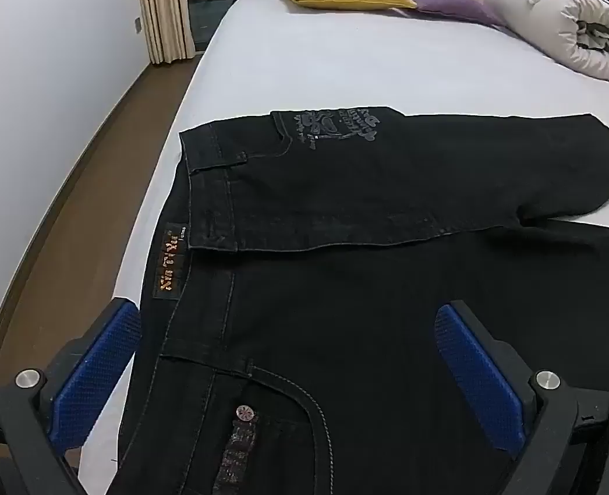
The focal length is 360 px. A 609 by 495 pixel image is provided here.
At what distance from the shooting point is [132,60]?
5.577 ft

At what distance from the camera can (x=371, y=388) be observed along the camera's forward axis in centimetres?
21.2

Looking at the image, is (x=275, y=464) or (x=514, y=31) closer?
(x=275, y=464)

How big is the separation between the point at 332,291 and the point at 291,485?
0.13 metres

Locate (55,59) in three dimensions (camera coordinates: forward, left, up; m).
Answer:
(1.018, 1.009, 0.725)

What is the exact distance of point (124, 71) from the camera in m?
1.63

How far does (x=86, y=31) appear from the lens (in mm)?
1184

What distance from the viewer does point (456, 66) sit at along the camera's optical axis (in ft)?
1.95

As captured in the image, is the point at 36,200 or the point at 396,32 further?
the point at 36,200

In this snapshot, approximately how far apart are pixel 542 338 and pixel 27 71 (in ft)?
4.99

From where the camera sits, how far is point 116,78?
1.55m

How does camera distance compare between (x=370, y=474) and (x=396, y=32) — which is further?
(x=396, y=32)

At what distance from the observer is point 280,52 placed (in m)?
0.59

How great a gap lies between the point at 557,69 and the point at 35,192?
1.75 meters

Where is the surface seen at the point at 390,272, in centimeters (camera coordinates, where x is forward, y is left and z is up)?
(25.5, -6.3, -1.9)

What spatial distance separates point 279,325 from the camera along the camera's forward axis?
22.7 centimetres

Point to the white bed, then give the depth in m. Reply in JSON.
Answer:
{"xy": [357, 69], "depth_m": 0.543}

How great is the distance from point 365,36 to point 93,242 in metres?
1.06
